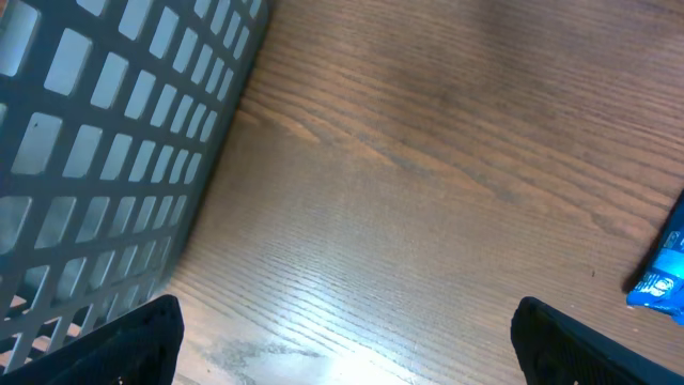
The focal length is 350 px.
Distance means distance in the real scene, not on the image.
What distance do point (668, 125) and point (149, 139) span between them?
0.402 m

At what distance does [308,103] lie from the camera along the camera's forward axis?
32.6 centimetres

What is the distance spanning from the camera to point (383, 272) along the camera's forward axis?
12.20 inches

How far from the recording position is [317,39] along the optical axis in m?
0.328

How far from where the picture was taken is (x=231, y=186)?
13.12 inches

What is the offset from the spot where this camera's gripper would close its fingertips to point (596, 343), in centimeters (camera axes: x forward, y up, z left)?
(-2.8, 0.4, -5.0)

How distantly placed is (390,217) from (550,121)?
0.160 metres

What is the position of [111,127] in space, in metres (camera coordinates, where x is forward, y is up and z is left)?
(0.195, 0.037, 0.132)

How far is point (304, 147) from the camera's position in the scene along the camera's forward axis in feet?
1.066

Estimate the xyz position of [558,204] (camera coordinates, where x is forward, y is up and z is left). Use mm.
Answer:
(292, -9, -181)

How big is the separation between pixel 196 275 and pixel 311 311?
0.118 meters

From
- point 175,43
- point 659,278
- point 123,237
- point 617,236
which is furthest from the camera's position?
point 617,236

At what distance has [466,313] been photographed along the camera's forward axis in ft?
0.979

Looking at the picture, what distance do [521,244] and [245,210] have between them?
0.817 feet

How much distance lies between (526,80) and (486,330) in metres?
0.219

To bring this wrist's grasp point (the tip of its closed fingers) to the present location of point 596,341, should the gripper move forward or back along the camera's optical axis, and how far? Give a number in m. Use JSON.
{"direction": "back", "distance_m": 0.027}

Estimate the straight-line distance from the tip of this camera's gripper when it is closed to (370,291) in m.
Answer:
0.224

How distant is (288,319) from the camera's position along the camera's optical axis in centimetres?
32.0

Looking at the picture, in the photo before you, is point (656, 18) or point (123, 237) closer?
point (123, 237)

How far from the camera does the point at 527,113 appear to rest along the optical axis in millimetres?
299

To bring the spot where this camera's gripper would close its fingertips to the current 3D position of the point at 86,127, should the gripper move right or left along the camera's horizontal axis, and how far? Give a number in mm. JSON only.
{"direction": "left", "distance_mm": 133}

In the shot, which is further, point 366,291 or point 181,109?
point 366,291

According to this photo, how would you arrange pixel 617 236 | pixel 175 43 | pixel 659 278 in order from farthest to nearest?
1. pixel 617 236
2. pixel 659 278
3. pixel 175 43

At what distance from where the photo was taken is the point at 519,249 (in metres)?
0.295

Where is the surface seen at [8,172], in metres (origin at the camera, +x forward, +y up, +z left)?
(0.146, 0.009, 0.143)

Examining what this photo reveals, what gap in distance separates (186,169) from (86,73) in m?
0.133
